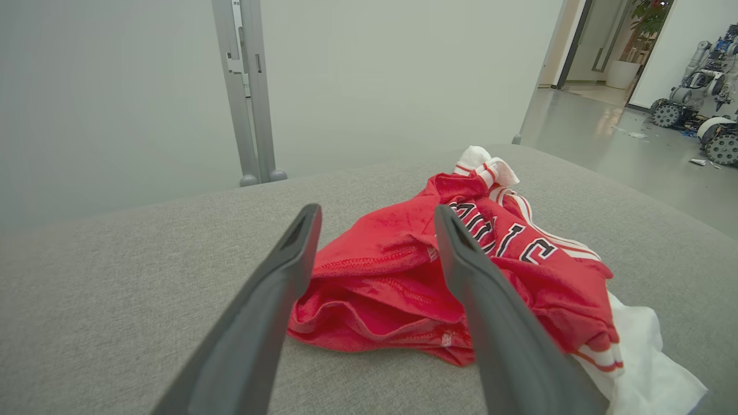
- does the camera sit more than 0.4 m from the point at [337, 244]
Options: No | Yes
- No
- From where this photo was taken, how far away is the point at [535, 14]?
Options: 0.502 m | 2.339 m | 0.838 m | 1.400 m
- 0.838 m
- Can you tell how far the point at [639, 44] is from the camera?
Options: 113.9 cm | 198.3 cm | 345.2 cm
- 345.2 cm
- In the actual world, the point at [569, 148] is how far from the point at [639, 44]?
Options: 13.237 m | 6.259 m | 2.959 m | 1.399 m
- 2.959 m
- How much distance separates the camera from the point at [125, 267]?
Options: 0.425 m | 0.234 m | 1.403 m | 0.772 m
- 0.234 m
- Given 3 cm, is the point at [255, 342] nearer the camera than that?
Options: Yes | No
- No
